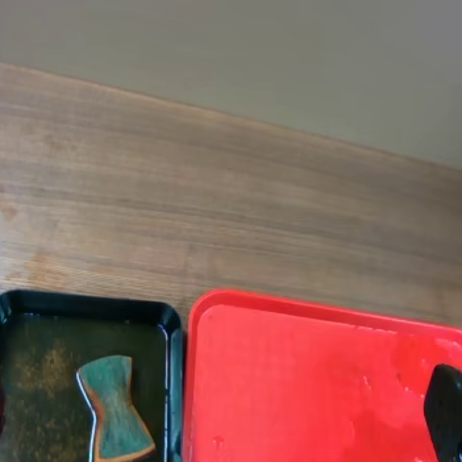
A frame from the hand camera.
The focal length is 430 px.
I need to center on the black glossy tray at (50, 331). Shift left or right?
I'm going with left.
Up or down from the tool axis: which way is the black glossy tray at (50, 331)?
It's down.
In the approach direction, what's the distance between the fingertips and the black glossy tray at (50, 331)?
277 millimeters more.
